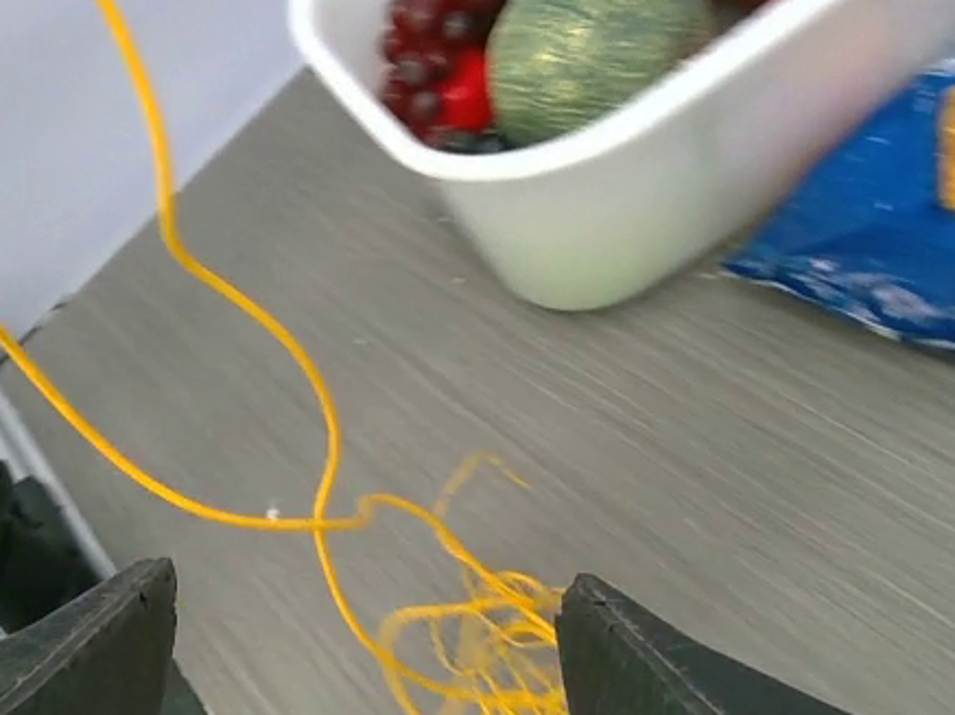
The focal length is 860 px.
### Laying a cloth over one half of the frame, left or right, which half leaves the part of the blue chip bag located at (932, 230) covered?
right

### Swinging the camera right or left would put the blue chip bag located at (932, 230) closer to the centre of view. Which is it?
right

